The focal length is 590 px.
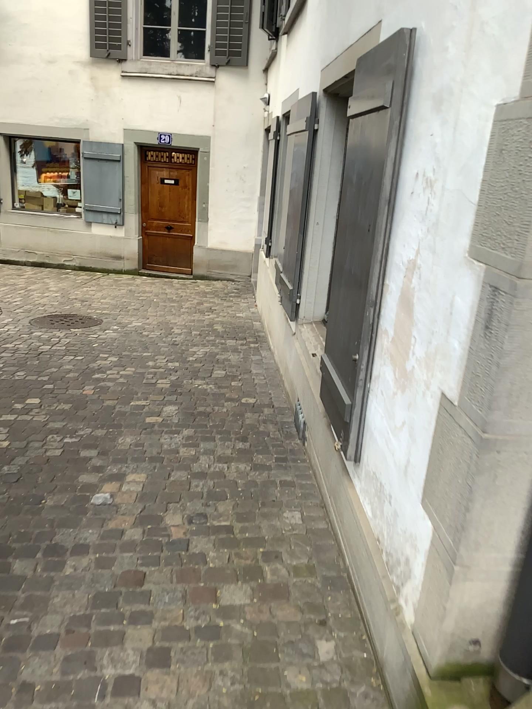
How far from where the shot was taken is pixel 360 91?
2.14 metres

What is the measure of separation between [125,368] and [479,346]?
3.64 m

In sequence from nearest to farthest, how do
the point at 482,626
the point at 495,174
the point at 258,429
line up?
the point at 495,174 < the point at 482,626 < the point at 258,429

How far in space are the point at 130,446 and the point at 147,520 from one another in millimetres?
802

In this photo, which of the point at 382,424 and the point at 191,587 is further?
the point at 191,587

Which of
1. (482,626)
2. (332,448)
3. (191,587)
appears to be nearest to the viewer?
(482,626)

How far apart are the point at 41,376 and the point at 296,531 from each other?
8.68ft

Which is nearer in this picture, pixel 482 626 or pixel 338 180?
pixel 482 626

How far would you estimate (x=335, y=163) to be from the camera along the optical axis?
10.9ft

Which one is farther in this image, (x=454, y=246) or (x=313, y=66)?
(x=313, y=66)

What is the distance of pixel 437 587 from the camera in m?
1.43

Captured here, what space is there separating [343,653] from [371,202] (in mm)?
1469

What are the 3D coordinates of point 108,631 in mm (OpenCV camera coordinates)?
(-494, 897, 1854)

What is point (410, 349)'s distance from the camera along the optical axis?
170 cm

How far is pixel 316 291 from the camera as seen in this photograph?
12.1ft

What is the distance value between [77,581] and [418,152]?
1.83 meters

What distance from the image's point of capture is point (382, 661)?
1.75 m

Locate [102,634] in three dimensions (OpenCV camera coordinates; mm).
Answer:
(-509, 901, 1843)

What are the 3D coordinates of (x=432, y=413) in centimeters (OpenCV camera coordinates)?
(42, 17, 148)

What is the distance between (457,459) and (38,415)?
2920 mm

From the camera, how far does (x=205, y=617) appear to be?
192cm

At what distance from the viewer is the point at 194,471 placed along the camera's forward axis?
2.97 meters

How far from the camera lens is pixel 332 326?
229 cm
